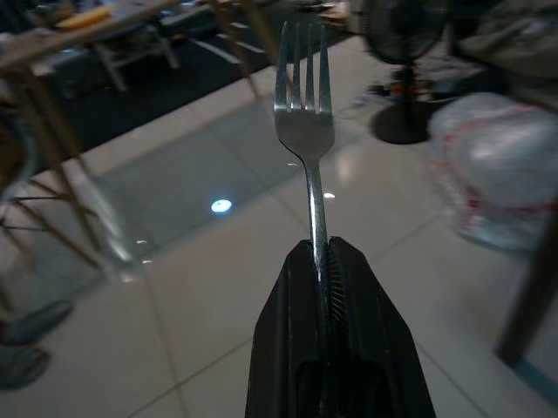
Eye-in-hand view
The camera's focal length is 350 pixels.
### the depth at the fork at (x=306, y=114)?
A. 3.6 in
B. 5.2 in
B. 5.2 in

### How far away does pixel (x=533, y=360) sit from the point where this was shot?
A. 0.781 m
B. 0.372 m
A. 0.781 m

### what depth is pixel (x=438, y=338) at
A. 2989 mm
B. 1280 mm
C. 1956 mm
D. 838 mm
D. 838 mm

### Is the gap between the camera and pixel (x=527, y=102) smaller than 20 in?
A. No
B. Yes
A. No

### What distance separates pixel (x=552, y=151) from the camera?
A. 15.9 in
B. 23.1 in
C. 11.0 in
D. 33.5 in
D. 33.5 in

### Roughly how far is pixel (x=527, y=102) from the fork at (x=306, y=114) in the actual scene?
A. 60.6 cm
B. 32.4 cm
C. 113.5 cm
C. 113.5 cm

